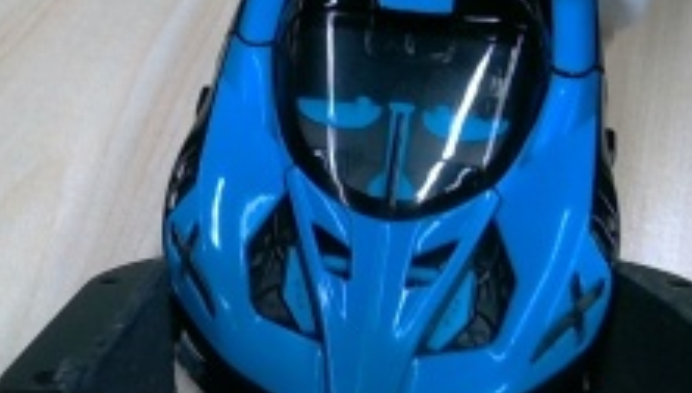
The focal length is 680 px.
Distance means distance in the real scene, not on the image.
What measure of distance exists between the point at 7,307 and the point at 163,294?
48 mm

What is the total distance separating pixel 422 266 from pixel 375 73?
30 mm

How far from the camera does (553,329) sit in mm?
83

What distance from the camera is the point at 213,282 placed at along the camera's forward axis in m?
0.086

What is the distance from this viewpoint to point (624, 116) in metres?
0.139

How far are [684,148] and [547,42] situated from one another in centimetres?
5.1

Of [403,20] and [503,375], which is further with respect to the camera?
[403,20]

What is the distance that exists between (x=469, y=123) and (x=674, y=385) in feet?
0.138

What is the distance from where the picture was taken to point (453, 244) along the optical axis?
8.7cm

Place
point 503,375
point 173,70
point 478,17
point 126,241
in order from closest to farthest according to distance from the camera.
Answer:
point 503,375, point 478,17, point 126,241, point 173,70

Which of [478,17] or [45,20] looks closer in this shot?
[478,17]

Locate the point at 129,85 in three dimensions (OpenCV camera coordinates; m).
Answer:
(-0.046, -0.023, 0.144)

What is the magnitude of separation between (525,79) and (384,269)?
0.115ft

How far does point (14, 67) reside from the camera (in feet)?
0.482

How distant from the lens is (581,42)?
0.103 m

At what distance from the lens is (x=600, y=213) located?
90 mm

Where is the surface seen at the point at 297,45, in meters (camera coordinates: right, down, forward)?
(-0.007, -0.022, 0.102)

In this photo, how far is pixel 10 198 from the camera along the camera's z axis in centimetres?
12.9

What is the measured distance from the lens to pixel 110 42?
5.91 inches

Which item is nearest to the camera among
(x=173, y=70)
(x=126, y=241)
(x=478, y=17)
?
(x=478, y=17)

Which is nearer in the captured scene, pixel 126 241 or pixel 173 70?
pixel 126 241

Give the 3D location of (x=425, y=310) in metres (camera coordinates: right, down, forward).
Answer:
(0.010, 0.014, 0.084)
